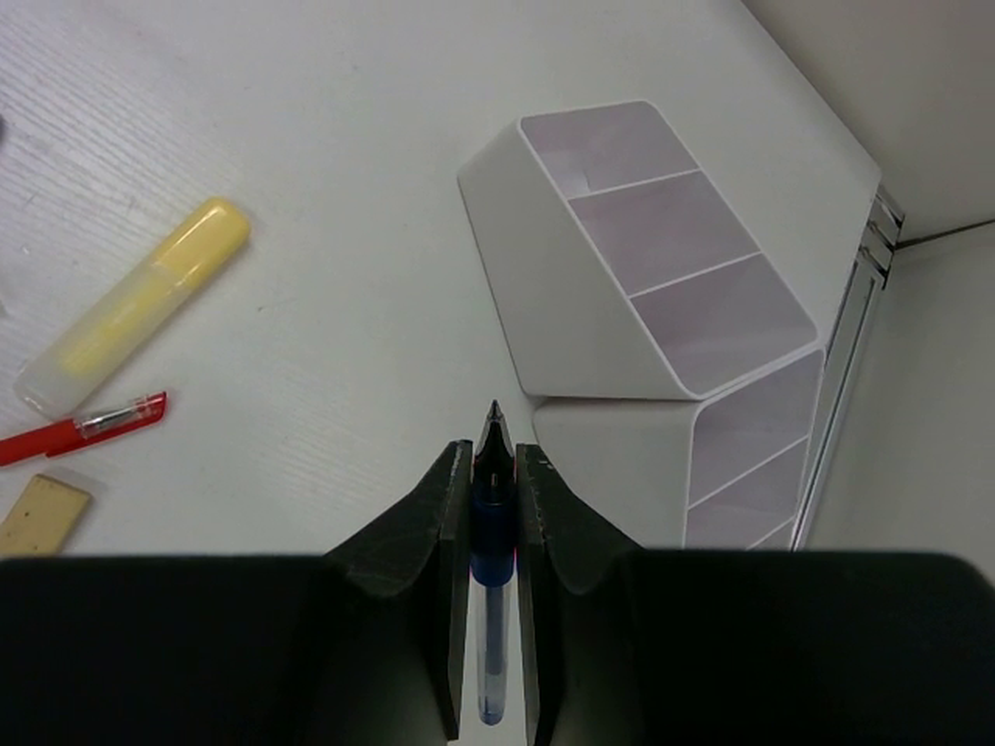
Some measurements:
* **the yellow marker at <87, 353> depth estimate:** 25.2 centimeters
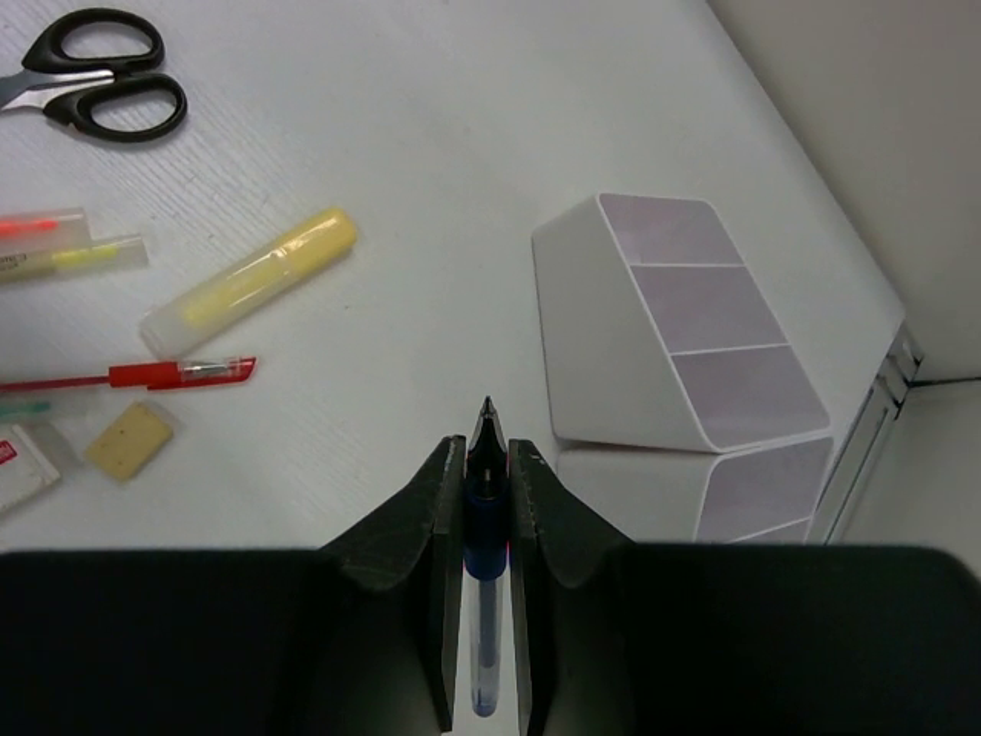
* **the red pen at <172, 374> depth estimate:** 28.9 centimeters
